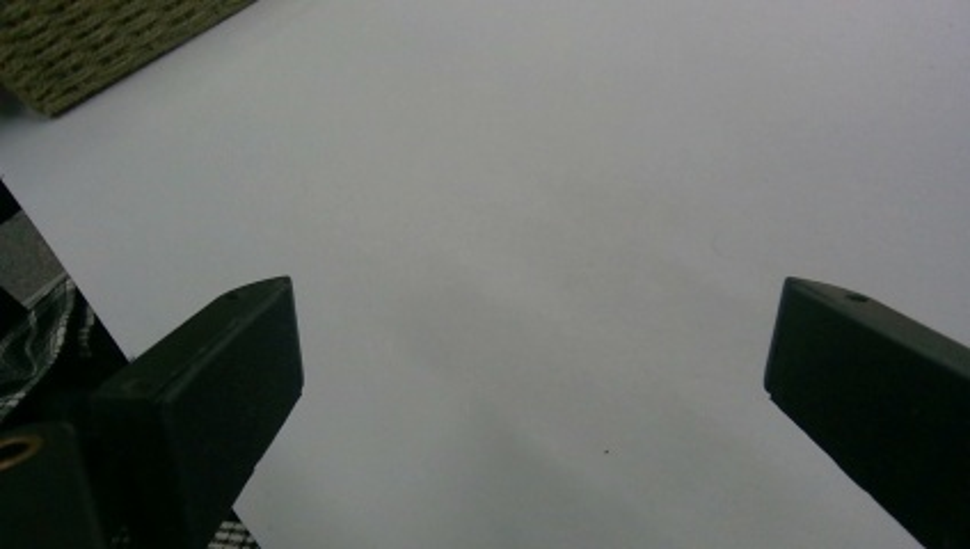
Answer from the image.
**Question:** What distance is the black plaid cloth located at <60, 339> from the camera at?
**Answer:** 29.6 centimetres

